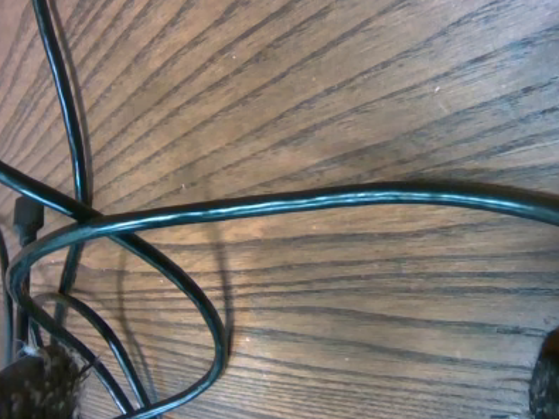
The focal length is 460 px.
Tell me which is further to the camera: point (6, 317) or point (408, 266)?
point (6, 317)

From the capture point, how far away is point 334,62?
0.343 feet

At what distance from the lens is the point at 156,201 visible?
0.560 feet

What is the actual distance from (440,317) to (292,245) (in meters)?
0.045

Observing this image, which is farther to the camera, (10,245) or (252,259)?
(10,245)

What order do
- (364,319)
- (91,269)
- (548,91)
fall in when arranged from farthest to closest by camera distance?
(91,269), (364,319), (548,91)

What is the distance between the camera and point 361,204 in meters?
0.110

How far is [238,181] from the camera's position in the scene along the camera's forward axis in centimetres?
13.8

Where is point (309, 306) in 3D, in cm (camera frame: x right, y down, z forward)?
(0.9, 2.8, 13.4)

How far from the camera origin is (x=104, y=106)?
0.570ft

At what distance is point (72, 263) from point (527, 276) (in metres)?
0.203

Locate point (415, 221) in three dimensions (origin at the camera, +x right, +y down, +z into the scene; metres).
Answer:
(0.031, 0.003, 0.103)

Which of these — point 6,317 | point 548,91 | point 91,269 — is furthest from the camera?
point 6,317

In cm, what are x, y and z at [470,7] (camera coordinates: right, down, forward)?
(3.6, -3.8, 8.2)

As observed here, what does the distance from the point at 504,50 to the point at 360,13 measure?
0.104ft

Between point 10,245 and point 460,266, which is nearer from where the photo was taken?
point 460,266

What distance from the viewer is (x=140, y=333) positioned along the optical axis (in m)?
0.210

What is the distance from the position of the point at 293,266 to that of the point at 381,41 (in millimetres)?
67

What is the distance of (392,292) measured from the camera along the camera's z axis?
0.113 metres

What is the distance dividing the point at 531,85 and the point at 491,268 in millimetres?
38

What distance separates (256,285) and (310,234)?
3.2cm

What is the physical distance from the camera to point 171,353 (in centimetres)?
19.7

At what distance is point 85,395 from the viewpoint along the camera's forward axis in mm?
282
